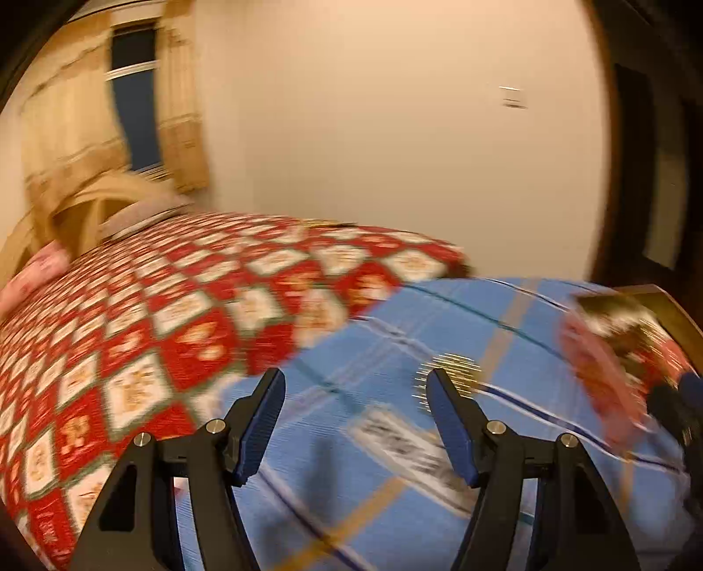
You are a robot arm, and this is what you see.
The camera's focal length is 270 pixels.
### What distance separates the blue checked cover at column 396, row 505 from the camera?
A: 189 mm
B: 120 mm
C: 76 mm
B: 120 mm

### Need the closer of the point at column 380, row 482 and the point at column 271, row 186 to the camera.
A: the point at column 271, row 186
B: the point at column 380, row 482
B: the point at column 380, row 482

### Is the point at column 512, row 241 more distant from the camera than 2000 mm?
A: Yes
B: No
B: No

### From this vantage point, how far off is the point at column 371, row 328?
A: 440 mm
B: 137 mm
C: 245 mm
C: 245 mm

